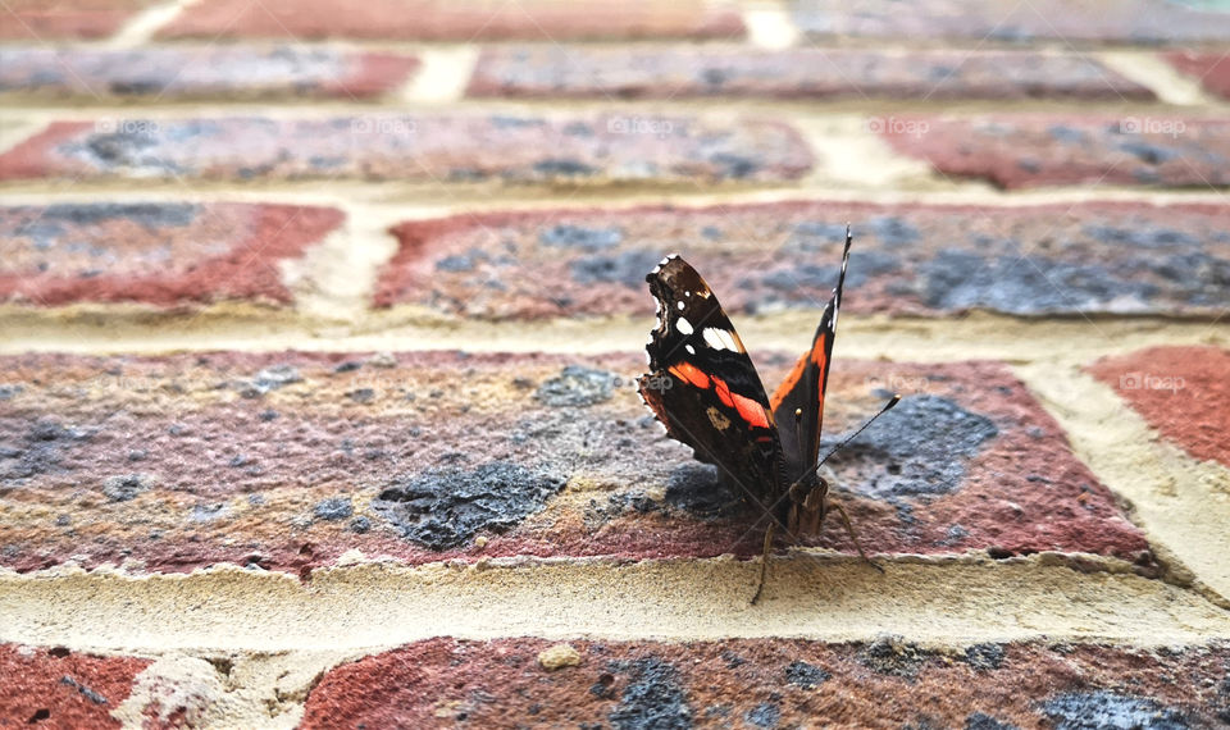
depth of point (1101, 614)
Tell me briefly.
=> 240 millimetres, roughly.
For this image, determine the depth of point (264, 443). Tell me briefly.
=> Around 272 millimetres.
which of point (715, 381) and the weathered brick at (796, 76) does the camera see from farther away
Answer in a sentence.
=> The weathered brick at (796, 76), it's more distant.
